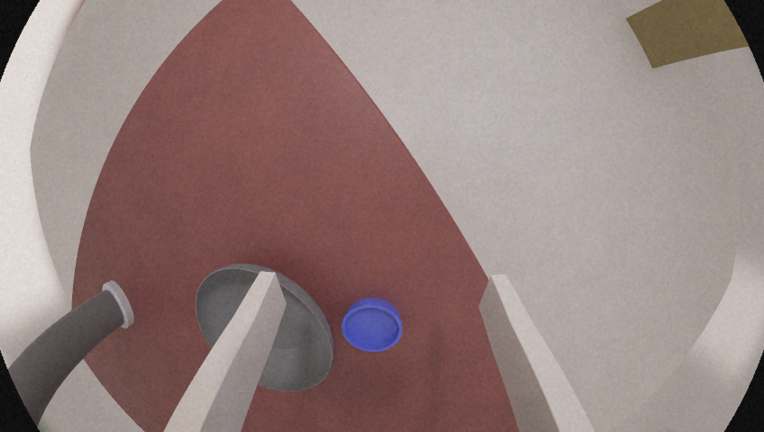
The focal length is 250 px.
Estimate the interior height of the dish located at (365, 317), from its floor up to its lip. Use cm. 1.2
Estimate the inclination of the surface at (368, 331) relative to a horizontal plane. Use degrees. 0
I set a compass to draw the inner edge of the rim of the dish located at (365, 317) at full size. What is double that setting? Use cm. 5.1
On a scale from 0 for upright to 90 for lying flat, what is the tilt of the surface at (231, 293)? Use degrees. 63
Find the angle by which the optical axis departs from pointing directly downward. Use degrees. 11
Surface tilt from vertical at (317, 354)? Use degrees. 52
